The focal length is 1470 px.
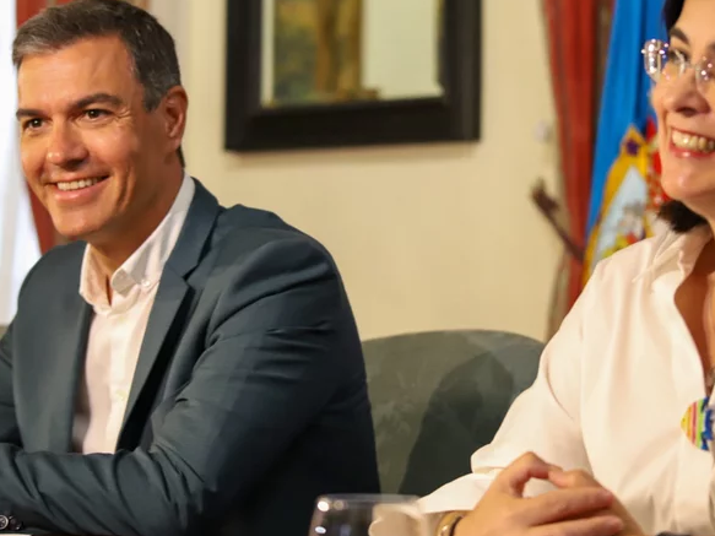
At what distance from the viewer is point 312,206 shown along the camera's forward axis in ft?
13.8

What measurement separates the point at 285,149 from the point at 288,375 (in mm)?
2103

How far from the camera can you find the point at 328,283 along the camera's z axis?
230cm

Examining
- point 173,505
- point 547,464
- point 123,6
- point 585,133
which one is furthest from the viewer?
point 585,133

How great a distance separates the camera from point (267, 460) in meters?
2.15

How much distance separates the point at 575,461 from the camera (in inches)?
74.5

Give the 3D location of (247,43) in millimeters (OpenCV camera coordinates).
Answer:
(-321, -653, 4276)

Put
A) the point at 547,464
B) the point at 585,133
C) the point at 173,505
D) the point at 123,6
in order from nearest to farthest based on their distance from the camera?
the point at 547,464 < the point at 173,505 < the point at 123,6 < the point at 585,133

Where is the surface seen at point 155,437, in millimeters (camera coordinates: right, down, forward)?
(-287, 240, 2103)

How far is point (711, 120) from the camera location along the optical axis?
173cm

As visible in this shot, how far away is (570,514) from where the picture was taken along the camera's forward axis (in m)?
1.58

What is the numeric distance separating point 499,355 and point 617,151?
0.97m

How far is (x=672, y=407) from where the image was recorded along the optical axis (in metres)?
1.77

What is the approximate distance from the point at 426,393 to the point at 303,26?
181 cm

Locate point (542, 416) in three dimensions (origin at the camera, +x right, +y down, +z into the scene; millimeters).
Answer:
(239, 192, 1904)

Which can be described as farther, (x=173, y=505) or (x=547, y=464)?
(x=173, y=505)

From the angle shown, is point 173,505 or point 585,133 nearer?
point 173,505

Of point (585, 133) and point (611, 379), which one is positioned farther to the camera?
point (585, 133)

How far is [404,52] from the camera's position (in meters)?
3.96

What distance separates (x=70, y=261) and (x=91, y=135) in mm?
273

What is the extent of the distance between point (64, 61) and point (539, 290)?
5.44ft

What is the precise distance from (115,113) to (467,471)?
2.78 feet

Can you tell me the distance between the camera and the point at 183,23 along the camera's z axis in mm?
4430
